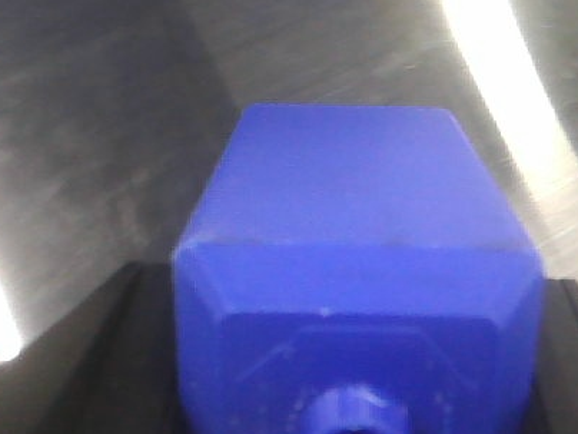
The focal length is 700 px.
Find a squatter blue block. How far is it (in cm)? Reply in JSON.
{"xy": [361, 280], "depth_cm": 7.9}
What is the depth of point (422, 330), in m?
0.077
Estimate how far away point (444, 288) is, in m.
0.079
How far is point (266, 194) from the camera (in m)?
0.096
